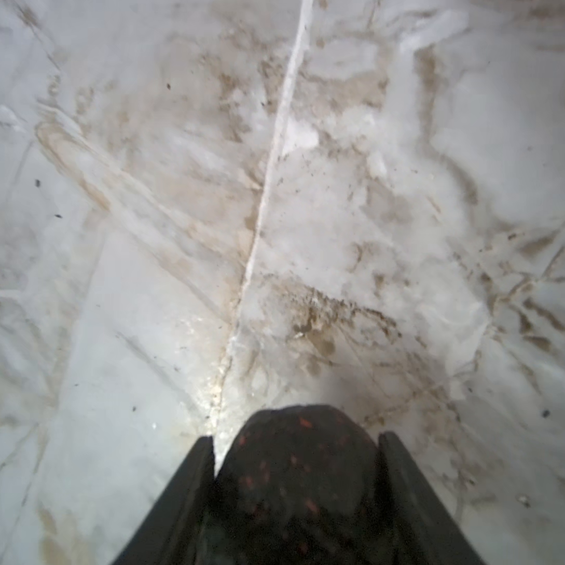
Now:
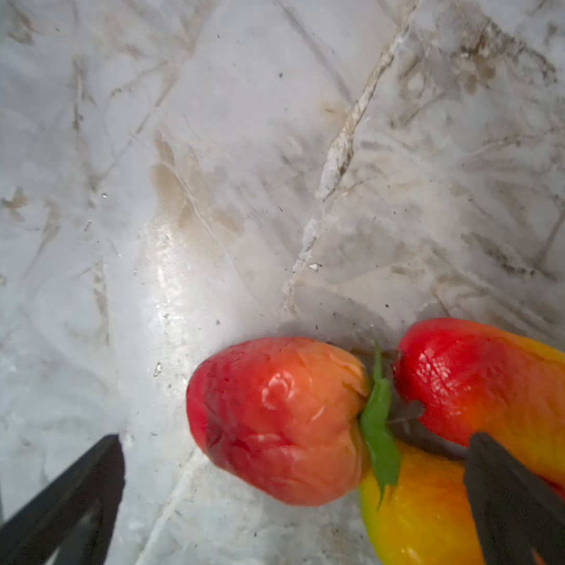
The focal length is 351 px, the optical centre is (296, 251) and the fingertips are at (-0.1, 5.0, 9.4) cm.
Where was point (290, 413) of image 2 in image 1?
out of view
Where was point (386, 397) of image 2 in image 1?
out of view
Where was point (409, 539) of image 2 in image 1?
out of view
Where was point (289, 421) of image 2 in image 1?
out of view
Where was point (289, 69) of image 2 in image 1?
[140, 400]
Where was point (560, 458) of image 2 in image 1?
out of view
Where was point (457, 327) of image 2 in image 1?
out of view
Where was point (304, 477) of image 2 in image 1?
out of view
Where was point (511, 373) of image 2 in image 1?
out of view
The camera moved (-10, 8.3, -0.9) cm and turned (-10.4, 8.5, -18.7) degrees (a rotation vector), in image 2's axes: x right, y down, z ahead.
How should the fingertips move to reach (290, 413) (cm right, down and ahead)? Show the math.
In image 1: out of view, so can't triangulate
Depth by eye ≈ 10.6 cm
Right of the camera ≈ -0.2 cm
Down from the camera ≈ 4.6 cm
Offset = (right, down, depth) − fingertips = (-0.2, 4.6, 10.6) − (-0.1, 5.0, 9.4) = (-0.1, -0.4, 1.2) cm
Is that point where the fingertips would close? maybe
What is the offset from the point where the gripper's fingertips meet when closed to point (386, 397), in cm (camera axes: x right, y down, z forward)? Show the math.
In image 1: out of view, so can't triangulate
Depth by eye ≈ 11.2 cm
Right of the camera ≈ 2.9 cm
Down from the camera ≈ 4.4 cm
Offset = (right, down, depth) − fingertips = (2.9, 4.4, 11.2) − (-0.1, 5.0, 9.4) = (3.0, -0.6, 1.8) cm
Is that point where the fingertips would close? no
